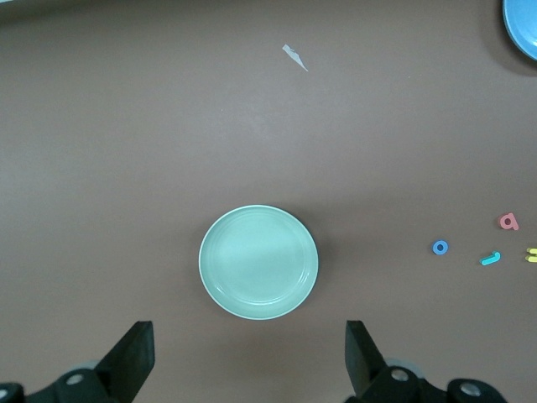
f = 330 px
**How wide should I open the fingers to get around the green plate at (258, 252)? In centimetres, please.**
19.7

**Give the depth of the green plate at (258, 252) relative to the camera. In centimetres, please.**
55.5

